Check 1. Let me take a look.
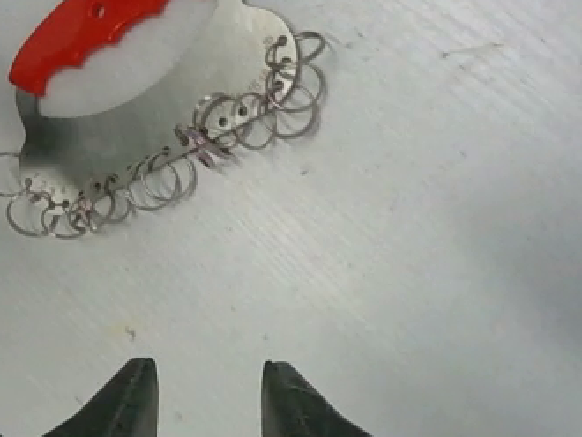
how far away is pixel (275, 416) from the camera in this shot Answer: 0.111 m.
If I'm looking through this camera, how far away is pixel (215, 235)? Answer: 0.306 m.
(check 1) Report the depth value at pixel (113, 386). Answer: 0.119 m.
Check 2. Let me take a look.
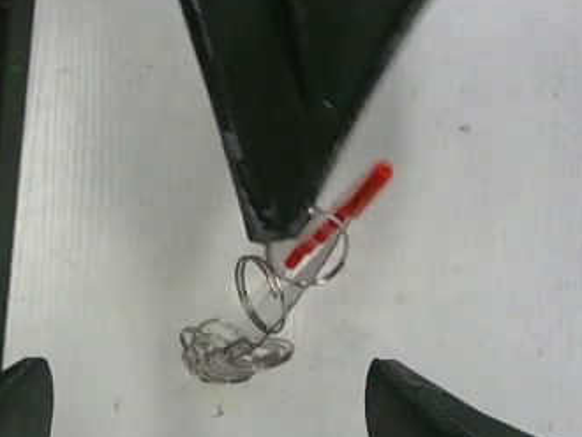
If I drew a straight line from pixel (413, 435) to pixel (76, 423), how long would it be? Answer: 0.248 m.
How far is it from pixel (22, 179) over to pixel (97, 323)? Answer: 0.080 m.
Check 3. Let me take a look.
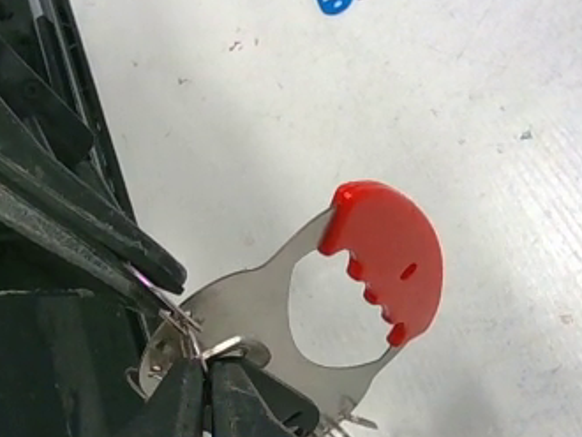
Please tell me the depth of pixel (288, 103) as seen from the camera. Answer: 0.430 m.
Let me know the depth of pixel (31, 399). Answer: 0.434 m.
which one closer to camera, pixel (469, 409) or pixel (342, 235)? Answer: Pixel (342, 235).
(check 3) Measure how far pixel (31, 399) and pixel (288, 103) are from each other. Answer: 0.252 m.
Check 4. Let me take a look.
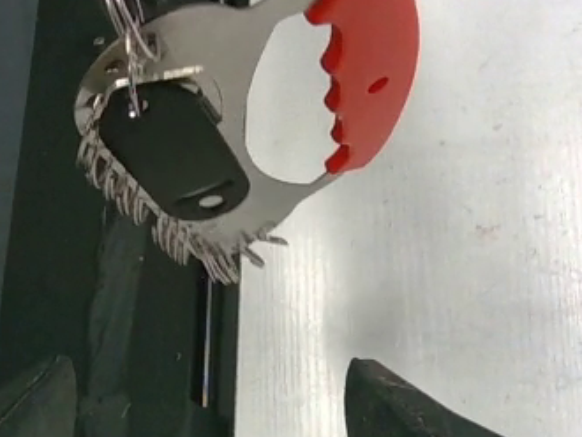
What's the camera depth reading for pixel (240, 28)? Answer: 0.135 m.
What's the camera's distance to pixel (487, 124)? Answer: 0.361 m.
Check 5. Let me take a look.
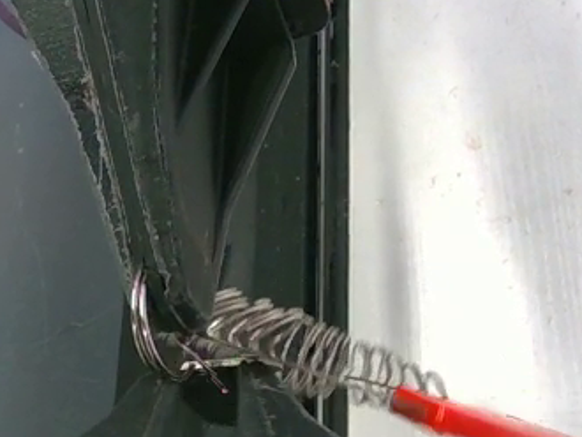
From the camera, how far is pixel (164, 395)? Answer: 0.115 m.
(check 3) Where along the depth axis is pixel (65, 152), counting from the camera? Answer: 0.211 m.
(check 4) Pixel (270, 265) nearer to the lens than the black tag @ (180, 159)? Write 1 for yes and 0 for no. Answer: 0
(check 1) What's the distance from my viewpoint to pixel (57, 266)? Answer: 0.335 m.
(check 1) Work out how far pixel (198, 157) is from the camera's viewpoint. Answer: 0.305 m.
